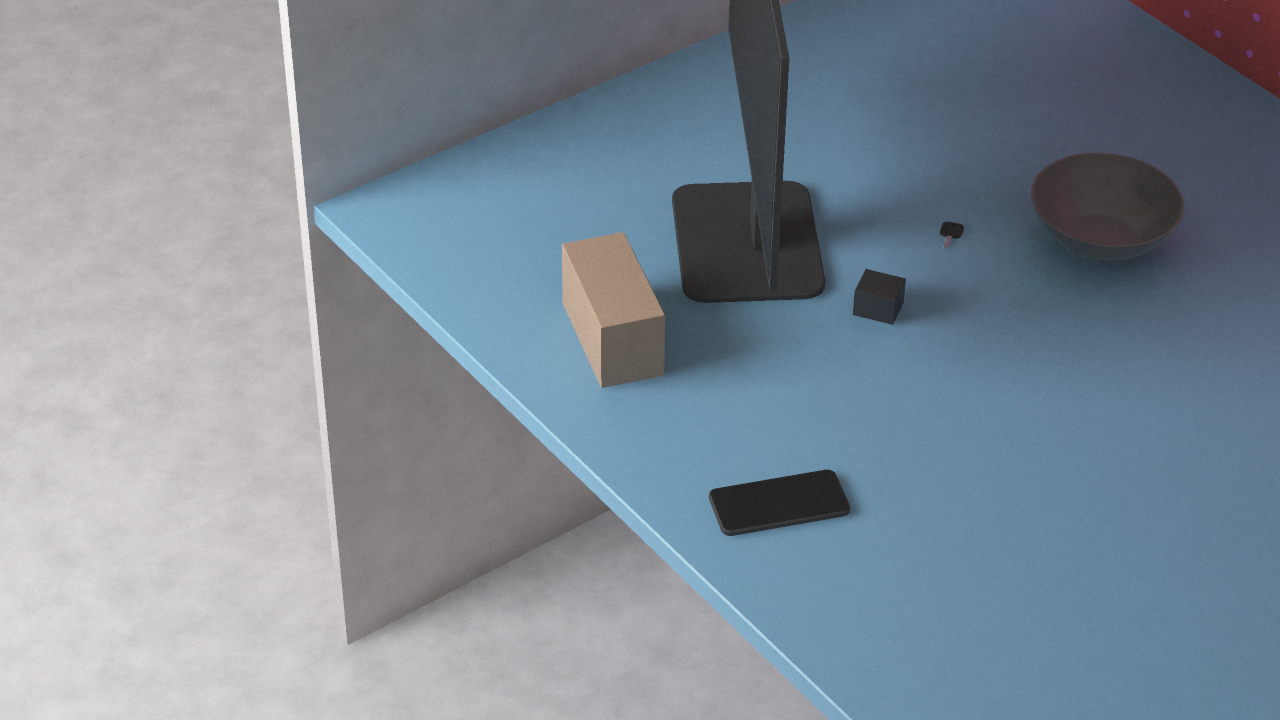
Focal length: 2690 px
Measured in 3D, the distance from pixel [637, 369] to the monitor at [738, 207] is 0.3 meters.
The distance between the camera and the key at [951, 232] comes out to 3.3 meters.
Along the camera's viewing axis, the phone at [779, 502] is 2.9 meters out.
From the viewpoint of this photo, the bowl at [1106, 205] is 3.3 meters away.
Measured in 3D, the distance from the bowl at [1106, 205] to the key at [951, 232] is 0.2 meters.
